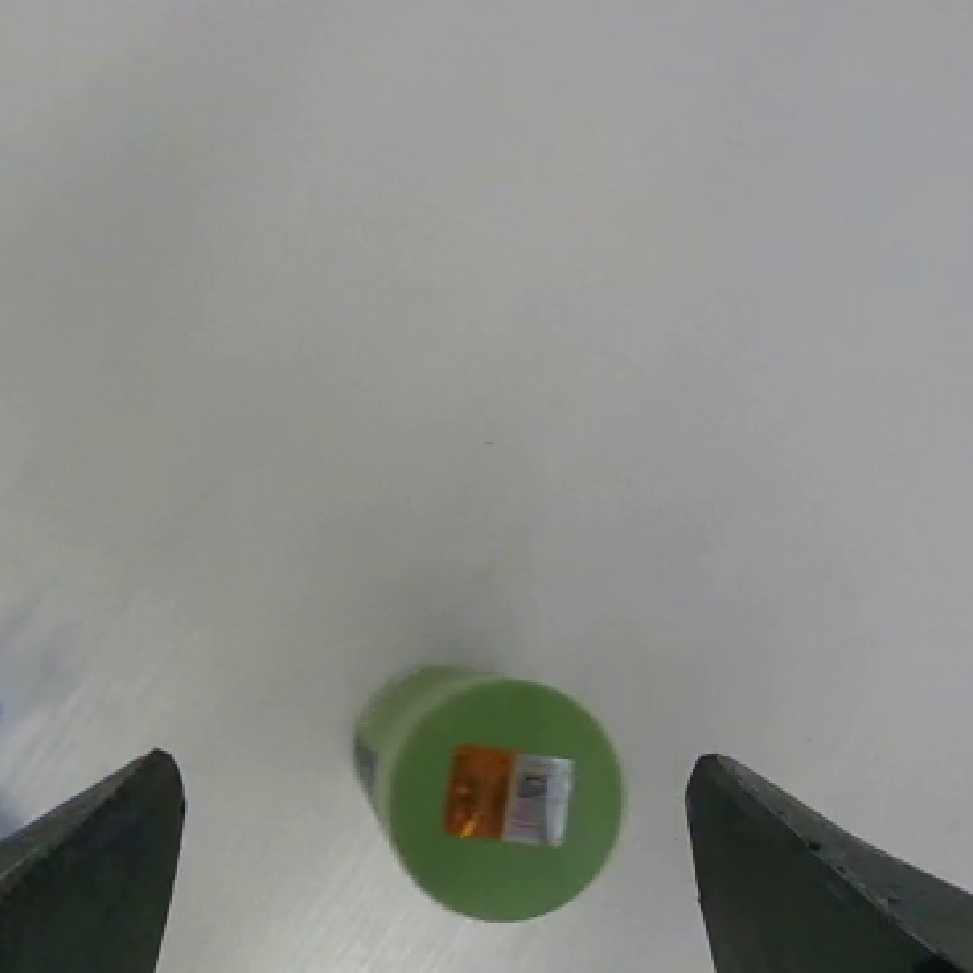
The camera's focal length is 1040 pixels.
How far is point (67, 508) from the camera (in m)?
0.296
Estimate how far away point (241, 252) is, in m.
0.305
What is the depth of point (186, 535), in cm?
30.2
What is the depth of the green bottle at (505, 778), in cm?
21.2
